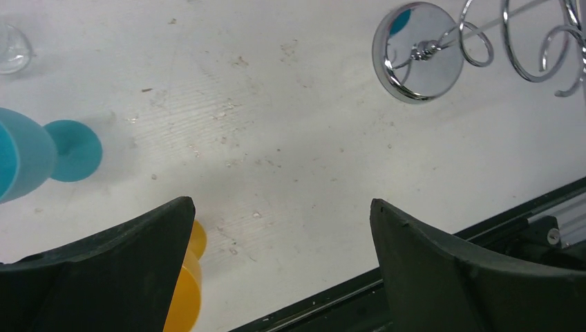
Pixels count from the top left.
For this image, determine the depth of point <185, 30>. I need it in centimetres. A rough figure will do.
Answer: 38
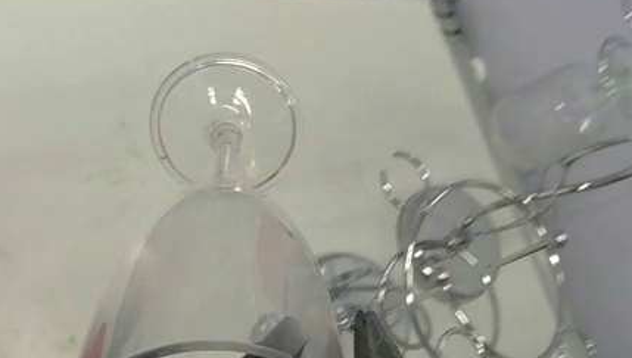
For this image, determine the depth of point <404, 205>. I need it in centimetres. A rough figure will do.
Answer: 76
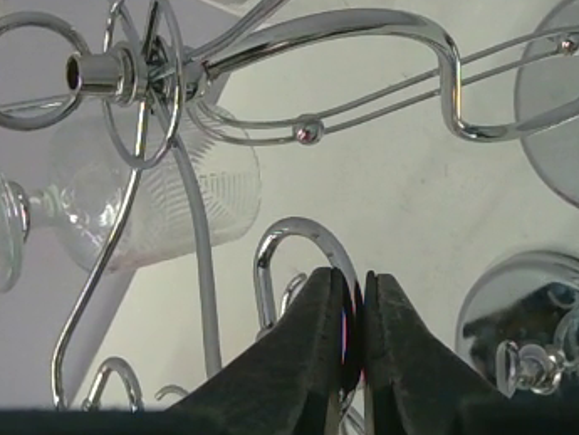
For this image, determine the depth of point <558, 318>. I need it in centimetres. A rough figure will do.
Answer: 46
